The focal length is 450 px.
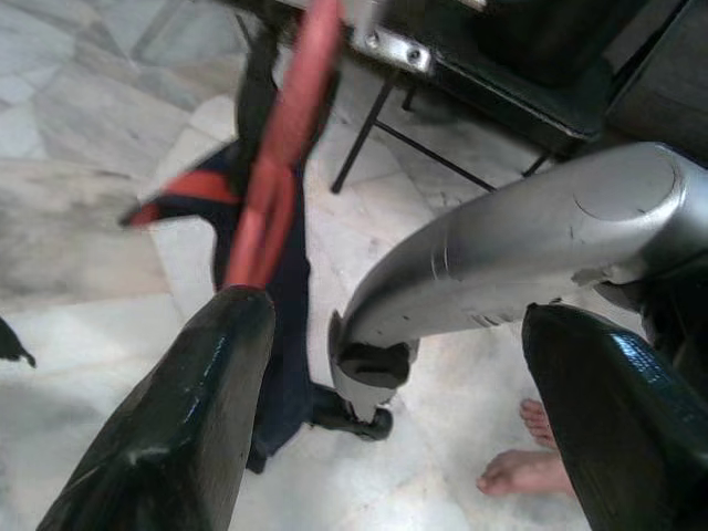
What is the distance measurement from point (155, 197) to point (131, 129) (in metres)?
0.918

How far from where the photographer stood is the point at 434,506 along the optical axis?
762 mm

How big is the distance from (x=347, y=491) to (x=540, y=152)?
41.63 inches

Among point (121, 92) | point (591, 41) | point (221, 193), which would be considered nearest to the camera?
point (221, 193)

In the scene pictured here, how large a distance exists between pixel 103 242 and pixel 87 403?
1.028 feet

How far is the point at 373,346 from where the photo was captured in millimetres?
472

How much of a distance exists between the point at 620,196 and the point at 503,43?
2.291 feet

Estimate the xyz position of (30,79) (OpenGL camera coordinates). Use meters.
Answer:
(-0.747, 0.430, -1.007)

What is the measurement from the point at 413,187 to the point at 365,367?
72.8cm

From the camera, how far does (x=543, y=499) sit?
2.669 ft

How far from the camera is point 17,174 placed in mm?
892

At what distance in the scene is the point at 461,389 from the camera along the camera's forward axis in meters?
0.886

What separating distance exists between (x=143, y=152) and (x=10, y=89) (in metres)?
0.326

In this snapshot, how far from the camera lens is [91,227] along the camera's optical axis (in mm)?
876

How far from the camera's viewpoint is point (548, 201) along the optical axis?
276 millimetres

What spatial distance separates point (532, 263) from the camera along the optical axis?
28.4 cm

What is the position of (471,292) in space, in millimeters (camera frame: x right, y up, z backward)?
(82, -18, -327)

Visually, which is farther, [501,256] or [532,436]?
[532,436]

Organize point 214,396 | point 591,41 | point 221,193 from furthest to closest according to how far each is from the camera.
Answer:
point 591,41
point 221,193
point 214,396

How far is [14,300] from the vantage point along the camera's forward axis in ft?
2.549

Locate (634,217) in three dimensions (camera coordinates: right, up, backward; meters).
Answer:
(0.150, 0.027, -0.242)

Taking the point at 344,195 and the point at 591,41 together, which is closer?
the point at 591,41
